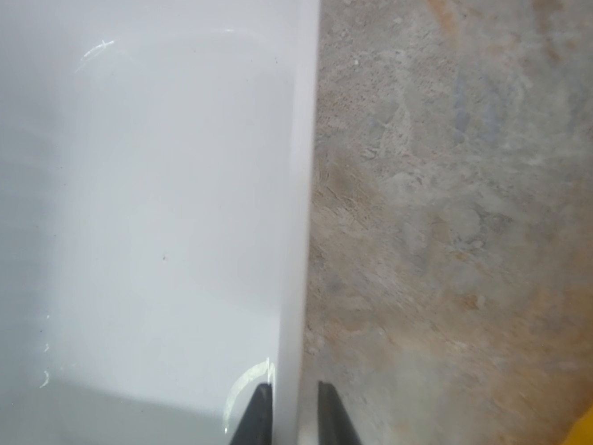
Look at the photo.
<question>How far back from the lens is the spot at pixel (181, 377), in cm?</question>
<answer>14.3 cm</answer>
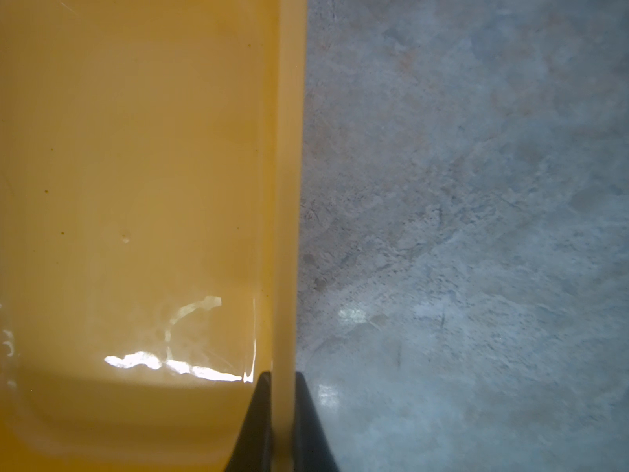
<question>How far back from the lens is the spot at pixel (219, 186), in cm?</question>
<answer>11.7 cm</answer>
